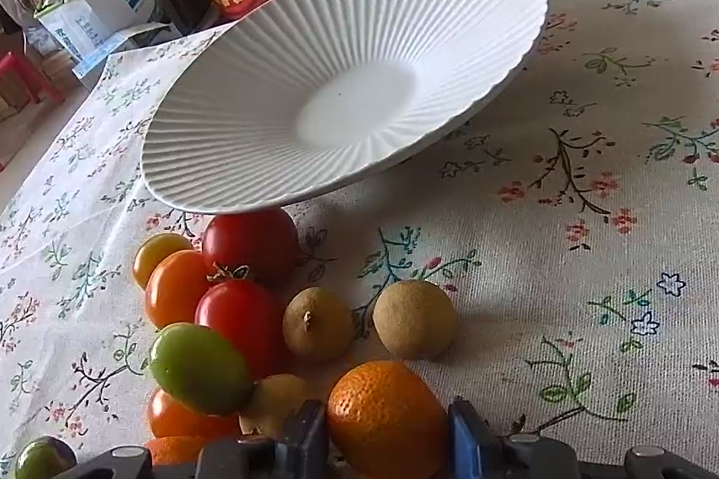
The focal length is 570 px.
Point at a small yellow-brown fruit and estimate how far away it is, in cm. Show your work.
Pixel: (414, 313)
Edge pixels: (373, 319), (457, 319)
Apparent size = 457 − 373 = 84 px
Physical size ≈ 2.6 cm
Depth = focal length × physical size / apparent size = 570 × 2.6 / 84 = 17.6 cm
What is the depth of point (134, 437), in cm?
21.8
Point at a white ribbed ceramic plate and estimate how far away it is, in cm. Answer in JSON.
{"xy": [372, 58], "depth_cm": 29.6}
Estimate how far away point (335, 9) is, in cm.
31.2
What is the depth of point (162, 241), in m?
0.250
